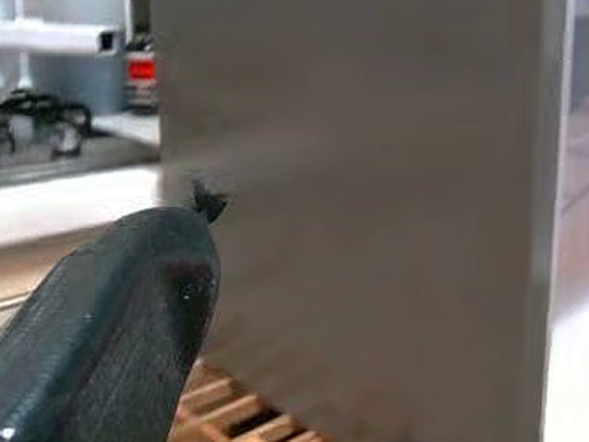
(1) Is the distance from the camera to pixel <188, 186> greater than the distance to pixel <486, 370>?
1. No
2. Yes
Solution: 2.
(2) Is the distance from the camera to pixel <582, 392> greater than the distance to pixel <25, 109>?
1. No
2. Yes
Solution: 1.
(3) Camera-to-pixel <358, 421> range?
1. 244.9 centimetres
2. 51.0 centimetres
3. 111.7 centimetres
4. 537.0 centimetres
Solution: 2.
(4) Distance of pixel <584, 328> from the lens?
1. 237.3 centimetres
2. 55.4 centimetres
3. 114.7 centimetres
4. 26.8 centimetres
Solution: 2.
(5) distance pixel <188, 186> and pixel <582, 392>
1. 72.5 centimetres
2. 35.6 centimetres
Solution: 2.
